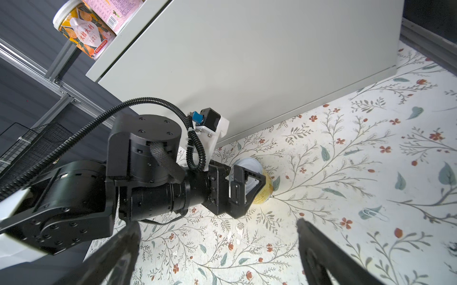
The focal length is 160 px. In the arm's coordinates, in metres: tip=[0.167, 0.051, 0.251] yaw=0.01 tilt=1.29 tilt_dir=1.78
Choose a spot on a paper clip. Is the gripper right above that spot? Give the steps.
Paper clip: pixel (376, 215)
Spot straight below the gripper: (308, 271)
Gap right in the image ≈ 0.114 m
Gap up in the image ≈ 0.053 m
Image right, in the arm's axes = (cos(yaw), sin(yaw)) = (cos(0.01), sin(0.01)) = (1.000, 0.010)
Image up, in the arm's axes = (-sin(yaw), cos(yaw)) = (-0.010, 1.000)
Move = gap right * image right + gap up * image up = 0.114 * (1.000, 0.010) + 0.053 * (-0.010, 1.000) = (0.113, 0.054) m
Target = tip + move = (0.167, 0.051) + (0.113, 0.054) = (0.280, 0.105) m
Length of the move = sqrt(0.113^2 + 0.054^2) = 0.125 m
Lined up (within 0.02 m)? 0.125 >= 0.02, so no
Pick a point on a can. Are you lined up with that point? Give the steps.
Can: pixel (76, 22)
Spot straight below the gripper: (308, 271)
Gap right in the image ≈ -0.186 m
Gap up in the image ≈ 0.305 m
Image right, in the arm's axes = (cos(yaw), sin(yaw)) = (cos(0.01), sin(0.01)) = (1.000, 0.010)
Image up, in the arm's axes = (-sin(yaw), cos(yaw)) = (-0.010, 1.000)
Move = gap right * image right + gap up * image up = -0.186 * (1.000, 0.010) + 0.305 * (-0.010, 1.000) = (-0.189, 0.303) m
Target = tip + move = (0.167, 0.051) + (-0.189, 0.303) = (-0.022, 0.354) m
Length of the move = sqrt((-0.189)^2 + 0.303^2) = 0.357 m
Lined up (within 0.02 m)? 0.357 >= 0.02, so no
